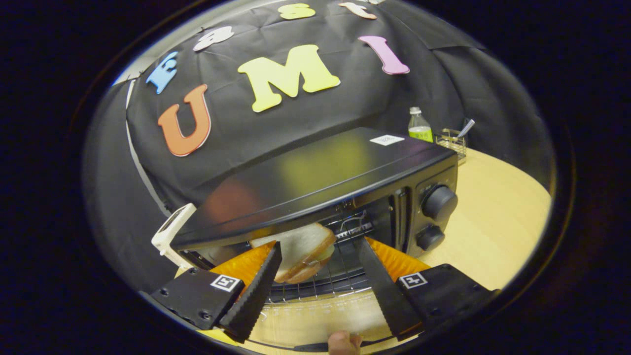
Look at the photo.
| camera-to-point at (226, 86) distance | 17.2 inches |
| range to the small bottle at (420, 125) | 11.7 inches |
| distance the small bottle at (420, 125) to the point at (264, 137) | 18.6 inches |
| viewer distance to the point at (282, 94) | 18.9 inches |
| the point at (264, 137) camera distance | 20.2 inches |
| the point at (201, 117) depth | 17.9 inches |
